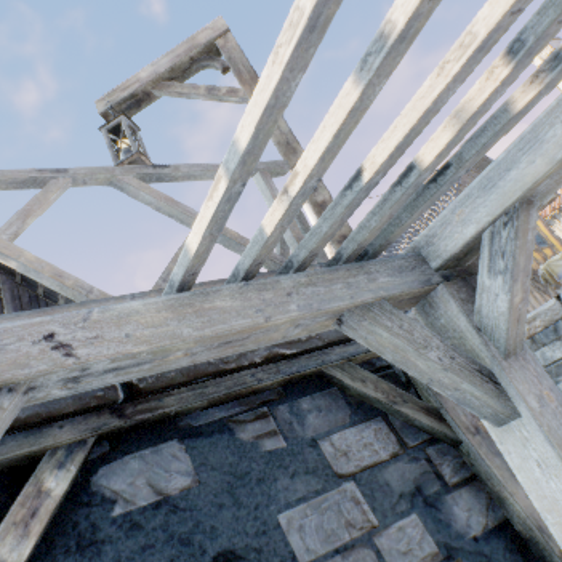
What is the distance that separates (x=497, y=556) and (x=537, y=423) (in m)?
0.86

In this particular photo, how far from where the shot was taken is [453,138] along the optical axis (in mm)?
1804

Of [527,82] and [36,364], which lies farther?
[527,82]

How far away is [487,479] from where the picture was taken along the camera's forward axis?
2962 mm

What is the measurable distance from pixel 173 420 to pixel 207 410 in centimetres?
19

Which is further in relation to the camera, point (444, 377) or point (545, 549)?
point (545, 549)

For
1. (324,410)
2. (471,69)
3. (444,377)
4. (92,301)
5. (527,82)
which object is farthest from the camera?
(324,410)

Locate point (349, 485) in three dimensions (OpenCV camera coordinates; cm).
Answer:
(33, 103, 270)

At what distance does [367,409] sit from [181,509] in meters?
1.24

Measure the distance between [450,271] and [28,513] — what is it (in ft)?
7.20

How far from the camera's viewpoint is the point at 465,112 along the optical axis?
1738 mm

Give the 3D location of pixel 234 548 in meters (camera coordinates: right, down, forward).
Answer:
(-0.21, 1.16, 2.29)

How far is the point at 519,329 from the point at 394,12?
5.58 feet

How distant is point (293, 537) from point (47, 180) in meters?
2.35

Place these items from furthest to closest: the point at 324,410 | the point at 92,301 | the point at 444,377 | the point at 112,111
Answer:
the point at 112,111
the point at 324,410
the point at 92,301
the point at 444,377

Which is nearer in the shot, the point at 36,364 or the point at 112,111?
the point at 36,364

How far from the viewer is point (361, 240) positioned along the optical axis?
7.31 ft

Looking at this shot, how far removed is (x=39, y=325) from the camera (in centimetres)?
161

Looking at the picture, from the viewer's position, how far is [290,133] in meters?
4.16

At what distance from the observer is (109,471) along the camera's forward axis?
2.31 m

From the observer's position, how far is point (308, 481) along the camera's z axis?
2.63m

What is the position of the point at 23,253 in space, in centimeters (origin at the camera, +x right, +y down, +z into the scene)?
(-137, -15, 260)

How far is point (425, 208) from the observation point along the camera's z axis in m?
2.22
